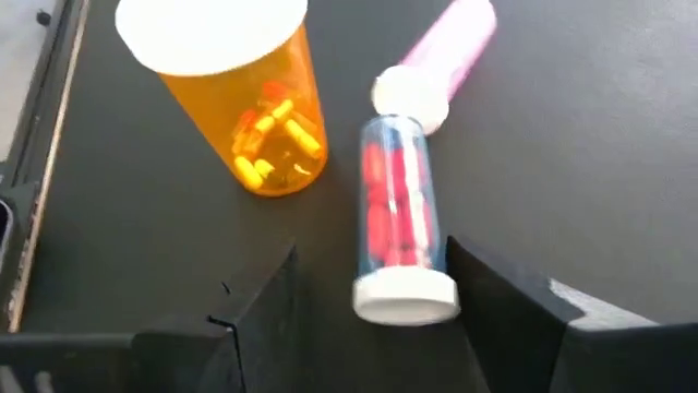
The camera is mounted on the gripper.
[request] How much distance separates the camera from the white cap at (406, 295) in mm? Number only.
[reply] 83
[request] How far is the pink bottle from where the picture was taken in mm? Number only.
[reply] 123
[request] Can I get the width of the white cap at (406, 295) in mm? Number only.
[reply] 25
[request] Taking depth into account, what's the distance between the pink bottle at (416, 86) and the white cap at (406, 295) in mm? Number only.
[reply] 74
